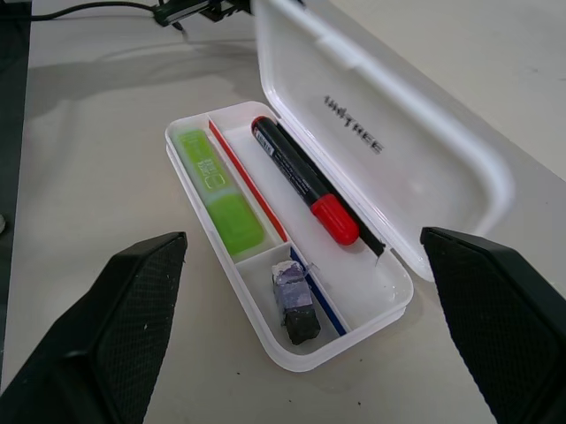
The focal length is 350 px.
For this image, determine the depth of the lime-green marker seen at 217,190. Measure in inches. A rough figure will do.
9 in
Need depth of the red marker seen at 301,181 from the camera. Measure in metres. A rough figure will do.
0.24 m
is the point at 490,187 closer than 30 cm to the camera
yes
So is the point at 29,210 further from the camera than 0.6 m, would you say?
no
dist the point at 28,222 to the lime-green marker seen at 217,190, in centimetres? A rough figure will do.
13 cm
